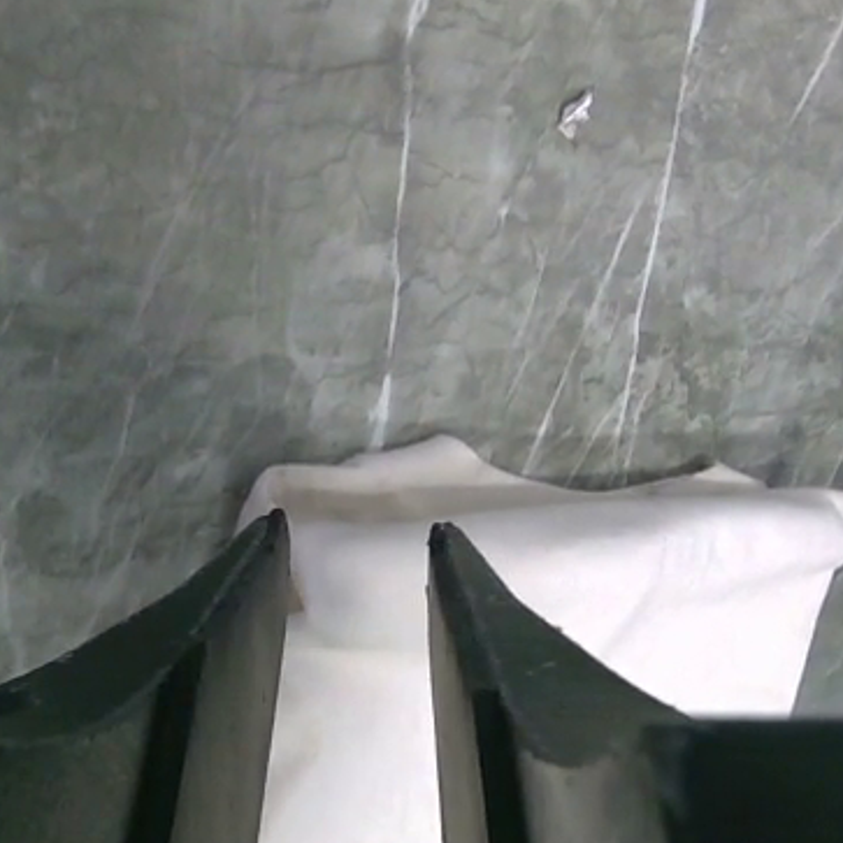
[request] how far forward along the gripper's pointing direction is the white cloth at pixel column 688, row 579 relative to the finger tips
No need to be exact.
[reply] Approximately 0.06 meters
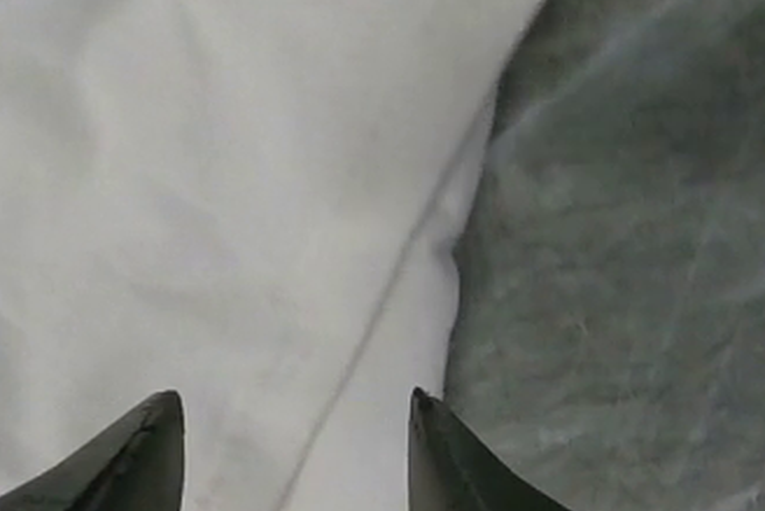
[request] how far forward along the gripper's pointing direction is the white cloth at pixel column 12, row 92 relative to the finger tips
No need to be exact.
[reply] Approximately 0.09 meters
